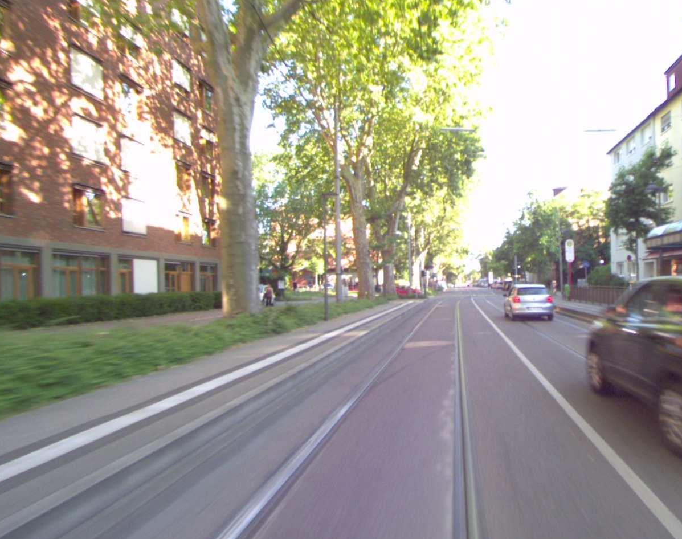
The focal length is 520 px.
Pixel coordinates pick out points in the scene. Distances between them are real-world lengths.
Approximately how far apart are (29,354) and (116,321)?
18081mm

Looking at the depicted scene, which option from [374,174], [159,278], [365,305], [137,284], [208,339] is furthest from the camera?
[374,174]

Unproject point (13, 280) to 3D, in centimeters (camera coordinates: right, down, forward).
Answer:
(-1168, 48, 2262)

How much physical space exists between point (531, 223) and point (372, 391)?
59.8 m

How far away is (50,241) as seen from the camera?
953 inches

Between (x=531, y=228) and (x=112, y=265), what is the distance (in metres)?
51.5

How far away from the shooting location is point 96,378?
754 centimetres

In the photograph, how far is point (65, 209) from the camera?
82.4 feet

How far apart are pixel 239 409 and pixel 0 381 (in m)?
2.49

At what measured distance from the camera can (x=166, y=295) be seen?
95.9 feet

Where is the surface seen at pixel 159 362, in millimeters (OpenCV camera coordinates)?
(-2641, 1460, 8838)

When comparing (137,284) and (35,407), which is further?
(137,284)

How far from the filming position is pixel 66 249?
25.0 metres

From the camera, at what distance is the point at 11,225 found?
2242 centimetres

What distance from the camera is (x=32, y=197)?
23.4 metres

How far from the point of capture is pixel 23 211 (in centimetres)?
2291

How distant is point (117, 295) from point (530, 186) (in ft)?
169

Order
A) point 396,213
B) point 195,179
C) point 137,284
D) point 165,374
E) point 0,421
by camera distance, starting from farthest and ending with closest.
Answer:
point 396,213 → point 195,179 → point 137,284 → point 165,374 → point 0,421

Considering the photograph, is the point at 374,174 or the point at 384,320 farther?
the point at 374,174

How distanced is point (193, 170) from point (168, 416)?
1236 inches

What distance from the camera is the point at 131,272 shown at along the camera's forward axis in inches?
1163

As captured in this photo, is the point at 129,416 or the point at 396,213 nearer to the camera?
the point at 129,416

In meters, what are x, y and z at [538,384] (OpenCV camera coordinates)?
(3.14, 1.83, 7.64)
